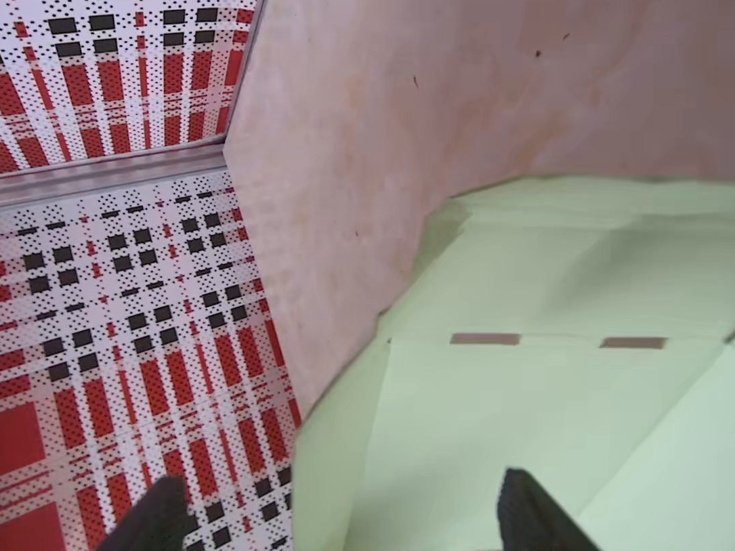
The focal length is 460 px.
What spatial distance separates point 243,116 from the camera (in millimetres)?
514

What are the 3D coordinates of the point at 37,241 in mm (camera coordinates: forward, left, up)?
(578, 443, 43)

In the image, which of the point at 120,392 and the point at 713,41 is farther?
the point at 120,392

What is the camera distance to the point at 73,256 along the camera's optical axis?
1.950 ft

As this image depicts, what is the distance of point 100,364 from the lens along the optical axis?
1.919ft

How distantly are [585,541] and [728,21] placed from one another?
0.136m

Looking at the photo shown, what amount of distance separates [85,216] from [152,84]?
21.6 cm

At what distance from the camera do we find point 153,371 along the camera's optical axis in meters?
0.610

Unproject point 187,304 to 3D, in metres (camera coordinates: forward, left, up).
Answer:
(0.646, 0.262, -0.038)

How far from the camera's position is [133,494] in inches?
22.63

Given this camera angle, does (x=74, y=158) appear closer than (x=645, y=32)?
No

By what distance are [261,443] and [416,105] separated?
0.536m

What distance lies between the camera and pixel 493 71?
0.203 metres

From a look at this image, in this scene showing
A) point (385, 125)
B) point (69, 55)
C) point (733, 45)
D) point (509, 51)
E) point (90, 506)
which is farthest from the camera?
point (90, 506)

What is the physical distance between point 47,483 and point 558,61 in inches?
25.99

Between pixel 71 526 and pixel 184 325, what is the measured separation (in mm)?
253

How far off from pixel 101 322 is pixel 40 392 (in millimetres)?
103

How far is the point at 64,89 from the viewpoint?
0.461 metres

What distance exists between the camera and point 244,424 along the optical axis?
647 millimetres

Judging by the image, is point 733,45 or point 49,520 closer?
point 733,45

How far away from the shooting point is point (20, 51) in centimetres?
39.5

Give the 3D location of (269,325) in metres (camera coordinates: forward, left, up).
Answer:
(0.687, 0.150, -0.070)

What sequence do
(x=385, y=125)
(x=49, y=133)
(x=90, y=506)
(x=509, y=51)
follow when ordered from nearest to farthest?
(x=509, y=51)
(x=385, y=125)
(x=49, y=133)
(x=90, y=506)
